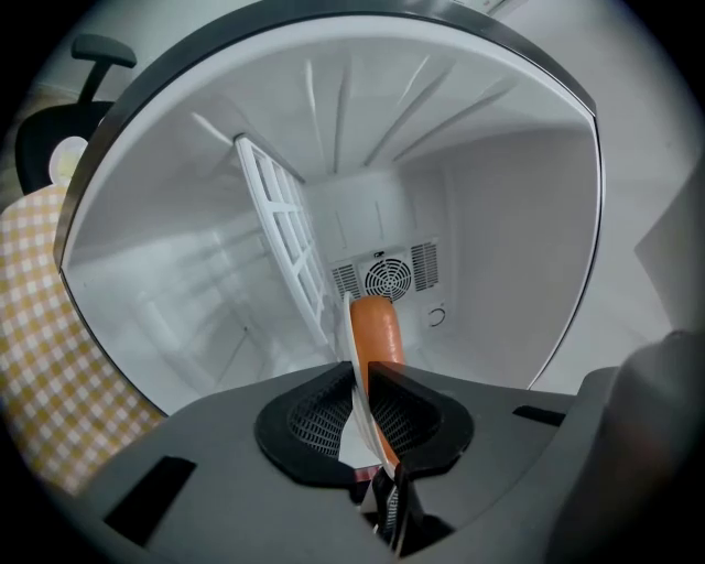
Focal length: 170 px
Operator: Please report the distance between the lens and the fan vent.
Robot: Roughly 263 mm from the viewpoint.
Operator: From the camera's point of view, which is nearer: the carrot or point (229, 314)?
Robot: the carrot
